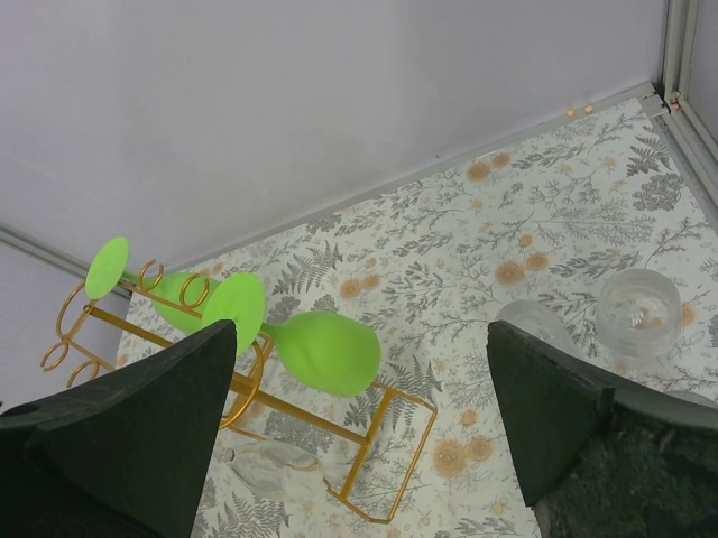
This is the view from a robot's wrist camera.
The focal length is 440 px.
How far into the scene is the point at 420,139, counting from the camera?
The camera is 754mm from the point at 420,139.
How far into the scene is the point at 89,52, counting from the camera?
The camera is 587mm from the point at 89,52.
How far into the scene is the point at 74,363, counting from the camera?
The camera is 943mm from the point at 74,363.
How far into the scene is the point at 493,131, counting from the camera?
The camera is 746mm from the point at 493,131.
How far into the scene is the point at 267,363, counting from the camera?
The camera is 760mm from the point at 267,363.
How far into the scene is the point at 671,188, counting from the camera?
The camera is 573mm from the point at 671,188.
